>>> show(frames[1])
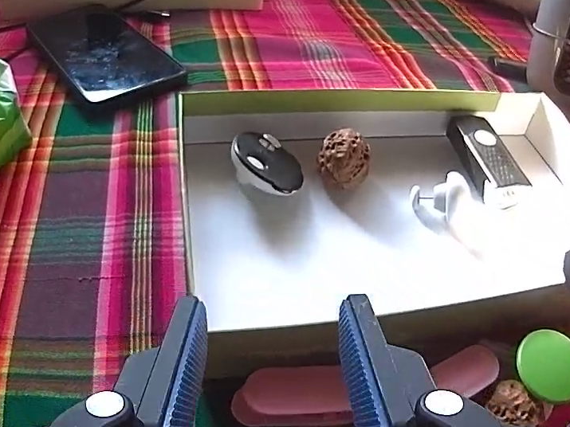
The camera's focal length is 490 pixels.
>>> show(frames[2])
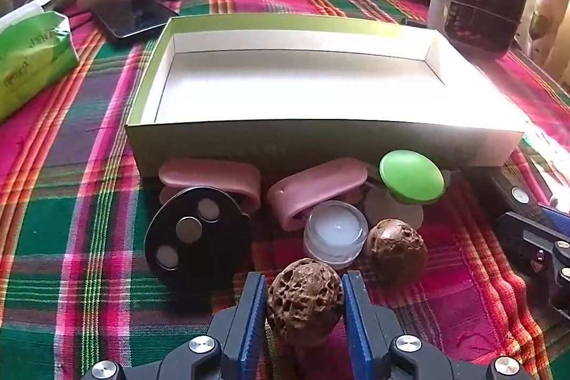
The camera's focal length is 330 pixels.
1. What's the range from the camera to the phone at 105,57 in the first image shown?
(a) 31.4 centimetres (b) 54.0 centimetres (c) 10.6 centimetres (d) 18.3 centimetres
a
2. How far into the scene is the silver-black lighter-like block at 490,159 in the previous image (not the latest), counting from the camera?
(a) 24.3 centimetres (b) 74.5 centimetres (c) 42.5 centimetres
a
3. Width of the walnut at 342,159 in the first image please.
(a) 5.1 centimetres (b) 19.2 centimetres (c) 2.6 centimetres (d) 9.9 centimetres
c
